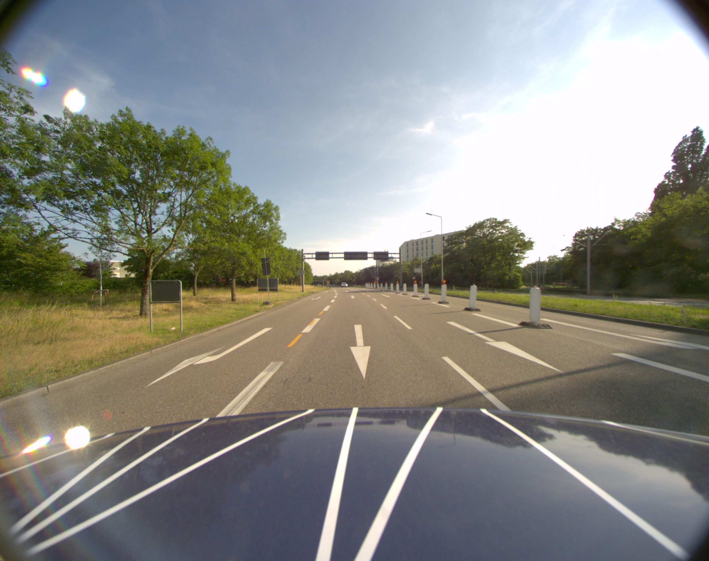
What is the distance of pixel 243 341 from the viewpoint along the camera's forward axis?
7523 mm

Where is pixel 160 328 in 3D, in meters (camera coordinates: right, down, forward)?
(-7.36, 1.71, 9.40)

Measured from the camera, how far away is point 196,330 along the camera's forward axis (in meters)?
9.03

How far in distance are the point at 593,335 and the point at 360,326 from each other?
6766mm

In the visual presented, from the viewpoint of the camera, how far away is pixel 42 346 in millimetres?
7266

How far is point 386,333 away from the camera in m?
7.93

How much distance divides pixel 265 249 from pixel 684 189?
3075 inches

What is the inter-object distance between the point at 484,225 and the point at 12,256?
56.9 m

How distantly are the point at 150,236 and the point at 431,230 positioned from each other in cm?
3232

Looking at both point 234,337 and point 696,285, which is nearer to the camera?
point 234,337

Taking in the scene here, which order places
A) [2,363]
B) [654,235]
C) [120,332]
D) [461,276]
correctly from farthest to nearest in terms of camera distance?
[461,276]
[654,235]
[120,332]
[2,363]

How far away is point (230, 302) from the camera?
70.7ft

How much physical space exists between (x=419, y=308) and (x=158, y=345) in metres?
11.6

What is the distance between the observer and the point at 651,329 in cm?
694

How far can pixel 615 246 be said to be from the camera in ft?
111

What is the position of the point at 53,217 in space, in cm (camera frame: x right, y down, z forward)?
(-1080, -233, 888)

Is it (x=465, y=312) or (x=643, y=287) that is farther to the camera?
(x=643, y=287)

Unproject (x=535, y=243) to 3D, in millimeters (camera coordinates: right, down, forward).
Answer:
(27567, -6060, 38209)

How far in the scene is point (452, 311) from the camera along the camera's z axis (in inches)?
486

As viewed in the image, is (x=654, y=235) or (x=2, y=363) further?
(x=654, y=235)

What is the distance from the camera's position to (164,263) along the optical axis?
85.2 feet

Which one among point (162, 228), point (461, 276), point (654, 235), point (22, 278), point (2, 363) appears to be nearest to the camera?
point (2, 363)

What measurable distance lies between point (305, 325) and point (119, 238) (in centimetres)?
795
